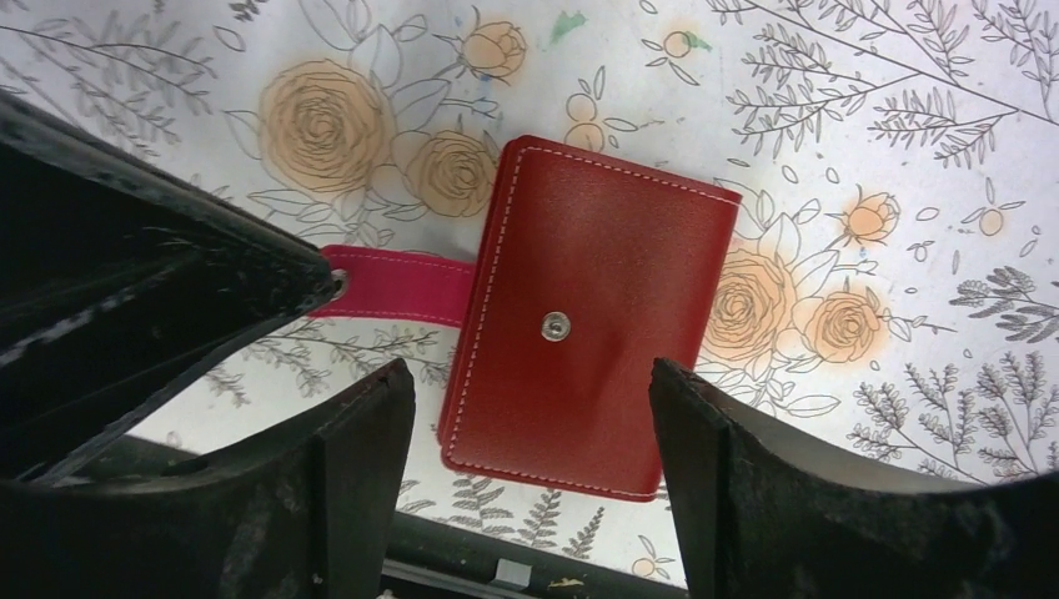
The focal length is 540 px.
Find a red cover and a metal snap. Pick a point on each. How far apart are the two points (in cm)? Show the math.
Red cover: pixel (608, 231), depth ~ 16.0 cm
Metal snap: pixel (557, 321), depth ~ 16.3 cm
Difference in the image plane ~ 3.1 cm
Depth difference = 16.3 - 16.0 = 0.3 cm
Distance = sqrt(difference in the image plane**2 + depth difference**2) = sqrt(3.1**2 + 0.3**2) = 3.1 cm
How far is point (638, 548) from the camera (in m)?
0.20
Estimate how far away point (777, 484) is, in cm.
7.2
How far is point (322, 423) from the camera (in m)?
0.10
